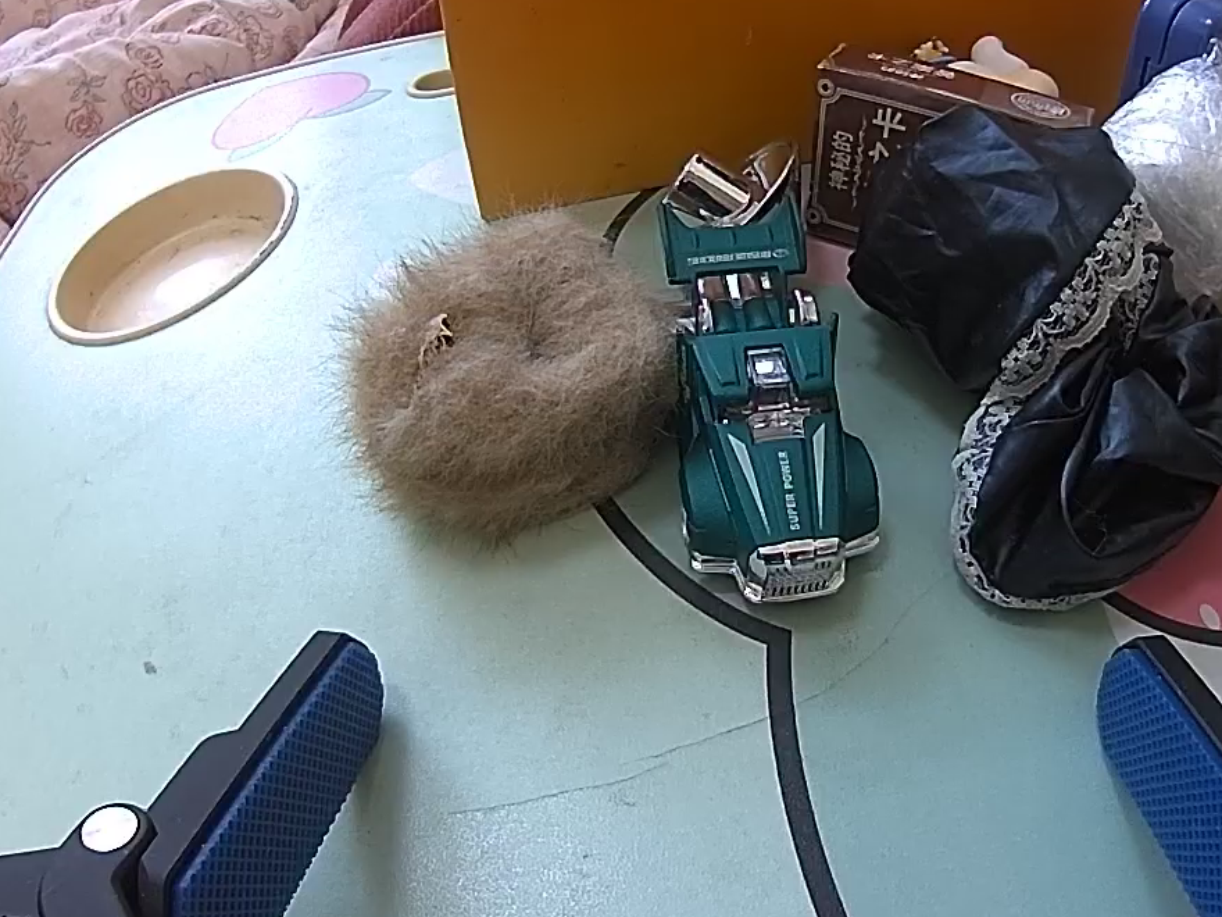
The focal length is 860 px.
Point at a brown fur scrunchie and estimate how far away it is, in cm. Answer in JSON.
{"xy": [506, 395], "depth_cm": 11.8}
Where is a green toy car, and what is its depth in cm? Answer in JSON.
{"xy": [772, 430], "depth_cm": 12.1}
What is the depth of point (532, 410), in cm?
11.9
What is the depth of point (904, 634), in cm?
12.2
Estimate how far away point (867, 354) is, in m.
0.16
